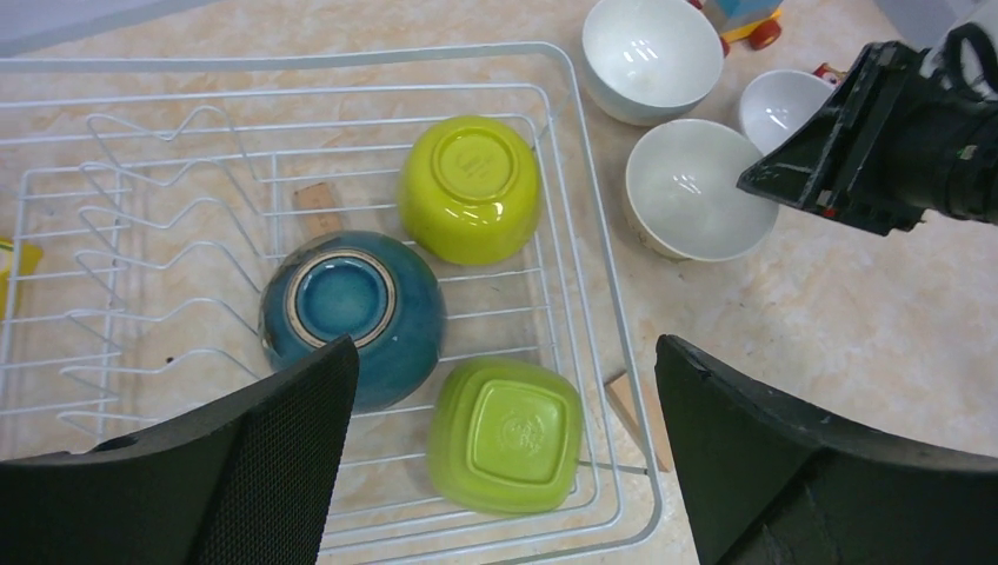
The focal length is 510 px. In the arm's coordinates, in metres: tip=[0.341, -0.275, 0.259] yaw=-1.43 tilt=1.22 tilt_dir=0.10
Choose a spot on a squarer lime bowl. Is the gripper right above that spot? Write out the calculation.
Squarer lime bowl: pixel (506, 434)
Where the gripper would land: (470, 408)
Error right in the image: about 0.022 m
Error up in the image: about -0.014 m
Image right, in the arm's axes = (cos(yaw), sin(yaw)) = (cos(-1.43), sin(-1.43)) = (0.140, -0.990)
Image up, in the arm's axes = (-sin(yaw), cos(yaw)) = (0.990, 0.140)
Move = error right * image right + error up * image up = 0.022 * (0.140, -0.990) + (-0.014) * (0.990, 0.140) = (-0.011, -0.024) m
New position = tip + move = (0.341, -0.275) + (-0.011, -0.024) = (0.330, -0.299) m
Length of the move = sqrt((-0.011)^2 + (-0.024)^2) = 0.026 m
Lined up (within 0.02 m)? 0.026 >= 0.02, so no
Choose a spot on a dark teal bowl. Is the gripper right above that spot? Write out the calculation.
Dark teal bowl: pixel (354, 308)
Where the gripper would land: (470, 408)
Error right in the image: about -0.069 m
Error up in the image: about 0.052 m
Image right, in the arm's axes = (cos(yaw), sin(yaw)) = (cos(-1.43), sin(-1.43)) = (0.140, -0.990)
Image up, in the arm's axes = (-sin(yaw), cos(yaw)) = (0.990, 0.140)
Move = error right * image right + error up * image up = -0.069 * (0.140, -0.990) + 0.052 * (0.990, 0.140) = (0.042, 0.076) m
New position = tip + move = (0.341, -0.275) + (0.042, 0.076) = (0.383, -0.199) m
Length of the move = sqrt(0.042^2 + 0.076^2) = 0.087 m
Lined up (within 0.02 m)? 0.087 >= 0.02, so no
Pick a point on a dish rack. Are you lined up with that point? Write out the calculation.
Dish rack: pixel (178, 236)
Where the gripper would land: (470, 408)
Error right in the image: about -0.222 m
Error up in the image: about 0.130 m
Image right, in the arm's axes = (cos(yaw), sin(yaw)) = (cos(-1.43), sin(-1.43)) = (0.140, -0.990)
Image up, in the arm's axes = (-sin(yaw), cos(yaw)) = (0.990, 0.140)
Move = error right * image right + error up * image up = -0.222 * (0.140, -0.990) + 0.130 * (0.990, 0.140) = (0.098, 0.238) m
New position = tip + move = (0.341, -0.275) + (0.098, 0.238) = (0.439, -0.037) m
Length of the move = sqrt(0.098^2 + 0.238^2) = 0.257 m
Lined up (within 0.02 m)? 0.257 >= 0.02, so no
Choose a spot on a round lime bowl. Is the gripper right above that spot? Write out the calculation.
Round lime bowl: pixel (471, 190)
Where the gripper would land: (470, 408)
Error right in the image: about -0.004 m
Error up in the image: about 0.143 m
Image right, in the arm's axes = (cos(yaw), sin(yaw)) = (cos(-1.43), sin(-1.43)) = (0.140, -0.990)
Image up, in the arm's axes = (-sin(yaw), cos(yaw)) = (0.990, 0.140)
Move = error right * image right + error up * image up = -0.004 * (0.140, -0.990) + 0.143 * (0.990, 0.140) = (0.141, 0.024) m
New position = tip + move = (0.341, -0.275) + (0.141, 0.024) = (0.482, -0.251) m
Length of the move = sqrt(0.141^2 + 0.024^2) = 0.143 m
Lined up (within 0.02 m)? 0.143 >= 0.02, so no
